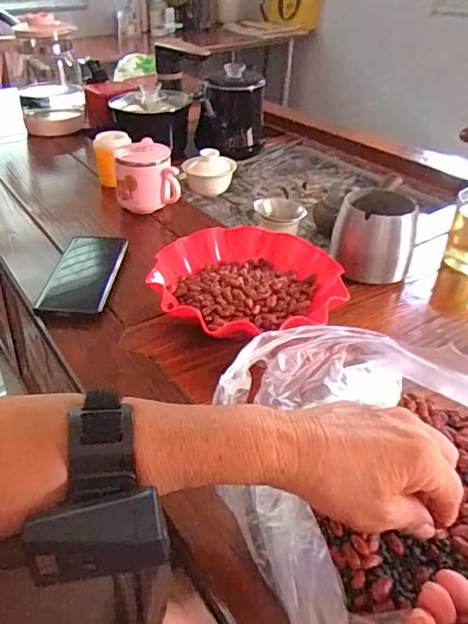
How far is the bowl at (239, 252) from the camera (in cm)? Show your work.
Edge pixels: (146, 284), (342, 276)
Actual size ≈ 20.6 cm
Size in pixels = sqrt((342 - 146)^2 + (284 - 276)^2) = 196 px
Focal length ≈ 520 px
Depth = focal length * actual size / size in pixels = 520 * 20.6 / 196 = 54.7 cm
